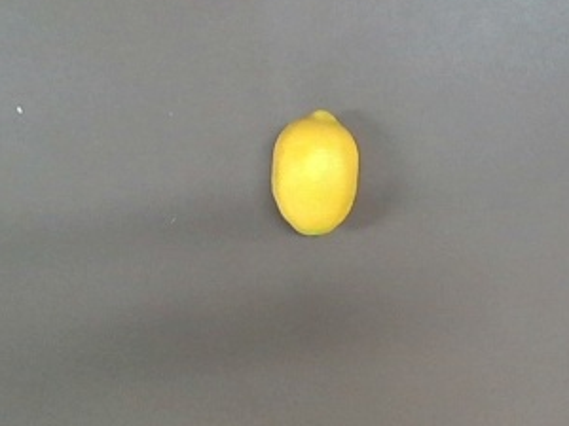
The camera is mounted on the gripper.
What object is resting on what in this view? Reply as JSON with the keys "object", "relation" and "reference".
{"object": "lemon", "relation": "on", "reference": "grey surface"}
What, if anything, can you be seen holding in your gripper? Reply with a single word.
Nothing
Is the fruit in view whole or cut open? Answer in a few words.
It is whole.
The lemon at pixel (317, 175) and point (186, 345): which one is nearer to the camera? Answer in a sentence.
The lemon at pixel (317, 175) is nearer the lens.
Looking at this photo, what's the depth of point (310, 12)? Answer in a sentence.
The depth is 22.0 inches.
